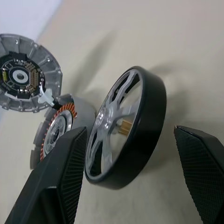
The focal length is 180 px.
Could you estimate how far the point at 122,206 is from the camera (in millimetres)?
124

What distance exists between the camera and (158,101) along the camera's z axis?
95 mm

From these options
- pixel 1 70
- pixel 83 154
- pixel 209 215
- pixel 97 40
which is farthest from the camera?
pixel 97 40

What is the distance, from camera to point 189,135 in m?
0.09

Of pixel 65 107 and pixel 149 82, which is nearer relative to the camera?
pixel 149 82

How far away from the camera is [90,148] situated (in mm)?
136

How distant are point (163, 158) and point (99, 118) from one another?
5.9 centimetres

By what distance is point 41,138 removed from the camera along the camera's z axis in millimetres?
225

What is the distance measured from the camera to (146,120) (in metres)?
0.09

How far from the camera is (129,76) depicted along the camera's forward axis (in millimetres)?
127

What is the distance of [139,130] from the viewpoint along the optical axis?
8.7 cm

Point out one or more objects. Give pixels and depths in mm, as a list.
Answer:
- rotor [125,126]: 115 mm

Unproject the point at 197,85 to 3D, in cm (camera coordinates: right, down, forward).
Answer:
(5.3, -1.6, 11.4)

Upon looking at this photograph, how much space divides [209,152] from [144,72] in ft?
0.19

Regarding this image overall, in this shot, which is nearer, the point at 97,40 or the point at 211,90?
the point at 211,90

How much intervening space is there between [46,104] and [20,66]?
0.171ft

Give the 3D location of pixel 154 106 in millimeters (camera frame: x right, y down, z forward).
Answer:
(21, -3, 93)
